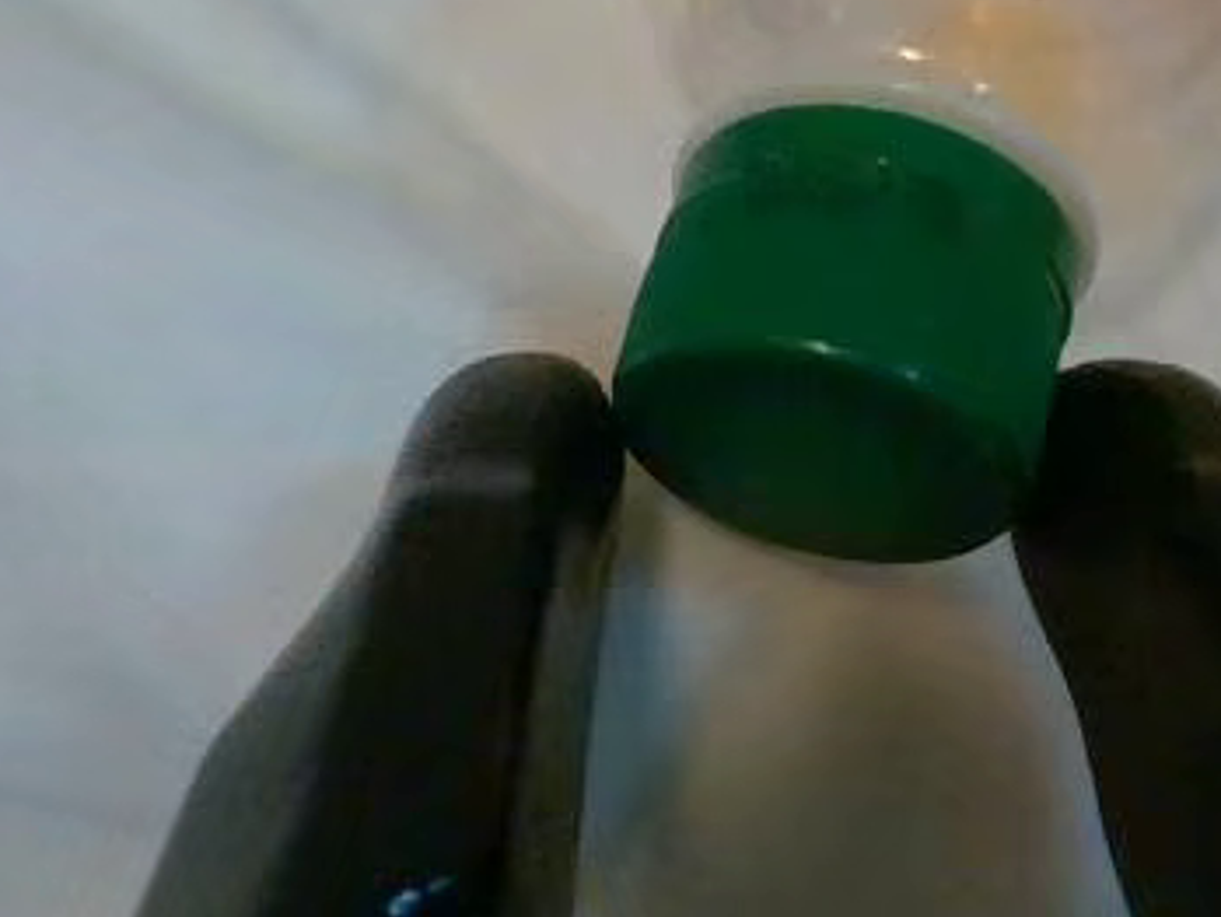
- width of the green cap: 29 millimeters
- the green cap depth from viewpoint: 88 millimeters
